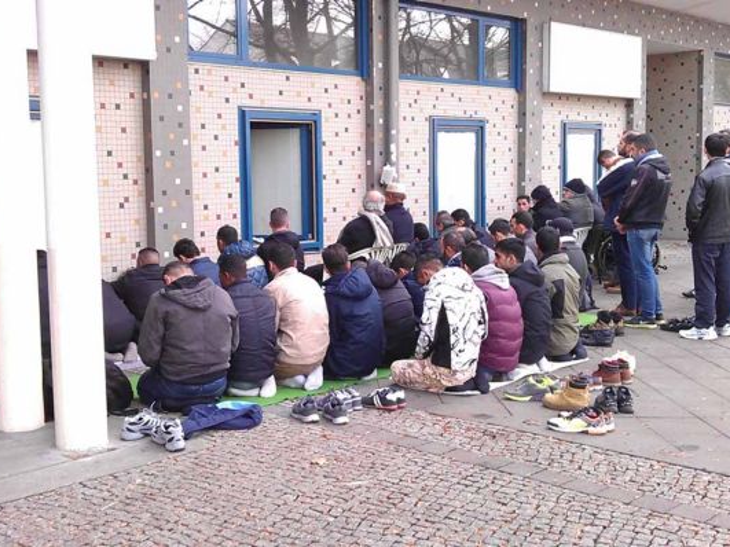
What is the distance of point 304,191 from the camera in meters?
11.1

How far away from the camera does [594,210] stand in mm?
12526

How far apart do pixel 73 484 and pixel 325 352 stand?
102 inches

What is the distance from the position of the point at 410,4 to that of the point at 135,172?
458 cm

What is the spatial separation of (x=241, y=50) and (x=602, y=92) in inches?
275

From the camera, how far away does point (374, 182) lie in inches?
457

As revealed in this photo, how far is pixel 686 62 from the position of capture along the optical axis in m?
18.2

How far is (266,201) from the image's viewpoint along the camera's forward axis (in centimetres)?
1122

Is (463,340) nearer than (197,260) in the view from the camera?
Yes

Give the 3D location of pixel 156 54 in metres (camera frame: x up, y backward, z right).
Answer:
(2.05, -9.16, -1.96)

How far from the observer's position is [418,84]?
12.3 metres

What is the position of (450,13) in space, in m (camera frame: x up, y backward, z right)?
(3.35, -12.69, 1.09)

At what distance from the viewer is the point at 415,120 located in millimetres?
12226

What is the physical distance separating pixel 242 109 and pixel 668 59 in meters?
11.1

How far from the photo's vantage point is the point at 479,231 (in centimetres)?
1035

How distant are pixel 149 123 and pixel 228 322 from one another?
351 centimetres

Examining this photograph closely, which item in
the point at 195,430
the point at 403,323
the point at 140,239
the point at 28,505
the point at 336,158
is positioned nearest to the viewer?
the point at 28,505

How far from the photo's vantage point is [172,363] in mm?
6241

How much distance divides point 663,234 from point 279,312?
564 inches

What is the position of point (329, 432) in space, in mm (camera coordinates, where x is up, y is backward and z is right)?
(-975, -6039, -220)

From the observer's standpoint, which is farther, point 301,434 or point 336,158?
point 336,158

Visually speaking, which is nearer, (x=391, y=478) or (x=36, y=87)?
(x=391, y=478)

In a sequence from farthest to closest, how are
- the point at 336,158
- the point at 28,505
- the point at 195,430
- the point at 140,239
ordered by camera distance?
the point at 336,158, the point at 140,239, the point at 195,430, the point at 28,505
